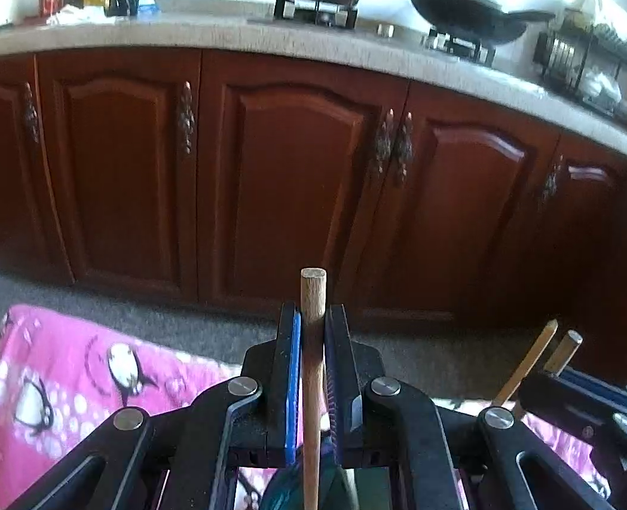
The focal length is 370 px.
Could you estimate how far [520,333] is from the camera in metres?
1.141

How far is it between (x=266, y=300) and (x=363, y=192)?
1.252 feet

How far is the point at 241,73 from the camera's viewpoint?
61.2 centimetres

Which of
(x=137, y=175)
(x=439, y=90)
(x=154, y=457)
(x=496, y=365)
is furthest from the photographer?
(x=496, y=365)

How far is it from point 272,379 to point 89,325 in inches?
11.79

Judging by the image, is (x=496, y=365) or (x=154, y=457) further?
(x=496, y=365)

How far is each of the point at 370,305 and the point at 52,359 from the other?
800mm

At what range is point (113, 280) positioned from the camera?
0.896 m

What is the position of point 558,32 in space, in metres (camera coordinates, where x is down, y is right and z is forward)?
(-0.765, 0.877, 0.911)

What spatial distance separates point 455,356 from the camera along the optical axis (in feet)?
3.449

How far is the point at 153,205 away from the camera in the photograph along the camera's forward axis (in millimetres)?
786

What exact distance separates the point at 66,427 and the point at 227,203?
61.4cm

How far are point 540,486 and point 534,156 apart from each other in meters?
0.854

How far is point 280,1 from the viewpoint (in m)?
0.744

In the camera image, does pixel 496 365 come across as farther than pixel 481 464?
Yes

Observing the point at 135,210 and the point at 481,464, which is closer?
the point at 481,464

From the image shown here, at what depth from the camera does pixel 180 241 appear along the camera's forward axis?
2.767 feet

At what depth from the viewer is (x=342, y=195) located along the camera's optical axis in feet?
2.574

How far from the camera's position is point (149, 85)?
614mm

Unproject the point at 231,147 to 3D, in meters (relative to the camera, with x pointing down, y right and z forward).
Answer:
(-0.215, -0.166, 0.712)

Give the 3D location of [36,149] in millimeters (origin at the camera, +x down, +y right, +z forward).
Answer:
(-237, -658, 668)

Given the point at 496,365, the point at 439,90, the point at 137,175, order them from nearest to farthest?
the point at 439,90
the point at 137,175
the point at 496,365

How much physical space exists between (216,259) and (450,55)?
745 millimetres
